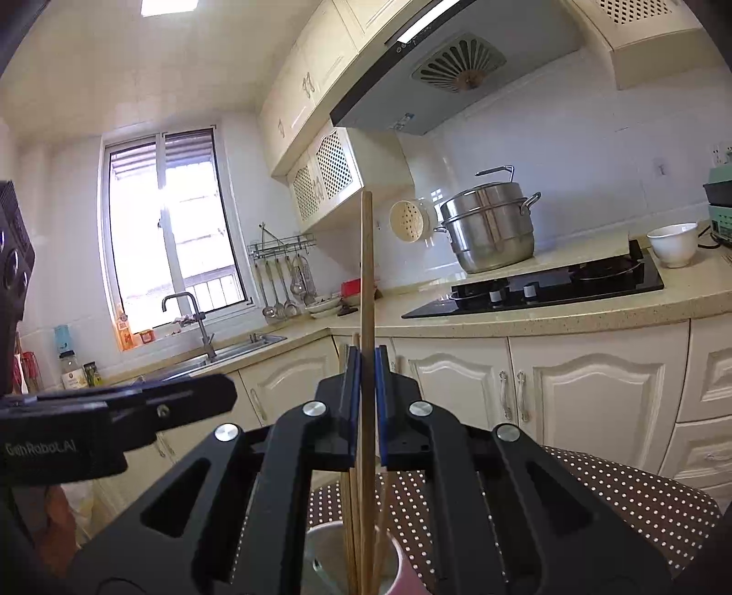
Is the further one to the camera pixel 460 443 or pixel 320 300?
pixel 320 300

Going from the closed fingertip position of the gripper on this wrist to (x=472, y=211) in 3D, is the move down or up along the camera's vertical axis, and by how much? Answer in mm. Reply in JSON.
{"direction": "up", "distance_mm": 232}

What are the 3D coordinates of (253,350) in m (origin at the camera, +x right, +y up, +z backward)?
(-0.445, -0.263, -1.009)

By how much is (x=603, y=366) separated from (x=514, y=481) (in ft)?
1.66

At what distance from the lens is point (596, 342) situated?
0.36m

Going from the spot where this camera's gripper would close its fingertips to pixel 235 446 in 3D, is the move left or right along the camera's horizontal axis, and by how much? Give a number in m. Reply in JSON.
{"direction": "left", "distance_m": 0.037}

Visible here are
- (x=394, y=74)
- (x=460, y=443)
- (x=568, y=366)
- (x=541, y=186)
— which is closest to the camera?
(x=460, y=443)

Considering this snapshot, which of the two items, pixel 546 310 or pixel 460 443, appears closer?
pixel 460 443

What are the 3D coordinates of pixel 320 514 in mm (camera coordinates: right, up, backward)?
(-61, -296, -265)

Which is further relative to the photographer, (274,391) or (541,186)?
(274,391)

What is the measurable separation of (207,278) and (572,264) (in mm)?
1681

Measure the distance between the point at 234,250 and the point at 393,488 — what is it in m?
1.55

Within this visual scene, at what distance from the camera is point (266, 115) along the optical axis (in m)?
1.48

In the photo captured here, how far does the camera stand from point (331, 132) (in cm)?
120.0

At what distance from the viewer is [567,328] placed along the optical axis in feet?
1.33

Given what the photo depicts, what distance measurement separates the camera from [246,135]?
1542 mm

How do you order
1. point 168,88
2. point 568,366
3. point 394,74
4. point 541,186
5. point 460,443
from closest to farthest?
1. point 460,443
2. point 568,366
3. point 394,74
4. point 541,186
5. point 168,88

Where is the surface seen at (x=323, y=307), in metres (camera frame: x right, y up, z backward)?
(-0.247, -0.140, -1.563)

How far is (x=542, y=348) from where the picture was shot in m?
0.46

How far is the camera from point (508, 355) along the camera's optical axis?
533 mm

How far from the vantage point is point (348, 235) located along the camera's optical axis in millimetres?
1788

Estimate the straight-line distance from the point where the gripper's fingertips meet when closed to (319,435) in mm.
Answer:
60

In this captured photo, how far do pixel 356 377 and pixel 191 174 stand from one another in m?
1.88

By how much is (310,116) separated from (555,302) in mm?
1207

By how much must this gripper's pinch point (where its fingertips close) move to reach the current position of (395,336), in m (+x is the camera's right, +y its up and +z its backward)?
(0.082, -0.124, -0.707)

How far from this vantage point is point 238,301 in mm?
1519

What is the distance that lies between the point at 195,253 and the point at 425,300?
1296 millimetres
